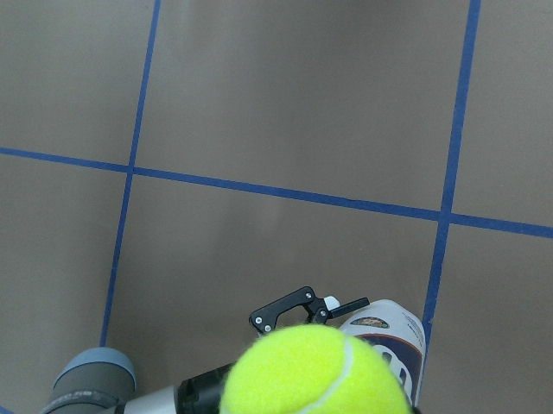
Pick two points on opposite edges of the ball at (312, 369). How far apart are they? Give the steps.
Actual size ≈ 5.8 cm
Endpoints: (232, 369), (389, 369)
Size in the image = 389 - 232 = 157 px
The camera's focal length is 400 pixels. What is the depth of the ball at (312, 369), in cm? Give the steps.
Distance from the camera = focal length · actual size / size in the image = 400 · 5.8 / 157 = 14.8 cm
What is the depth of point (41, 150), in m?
0.62
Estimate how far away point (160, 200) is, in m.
0.53
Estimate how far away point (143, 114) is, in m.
0.54
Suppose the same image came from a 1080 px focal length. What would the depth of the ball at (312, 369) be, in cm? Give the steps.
Distance from the camera = focal length · actual size / size in the image = 1080 · 5.8 / 157 = 39.9 cm
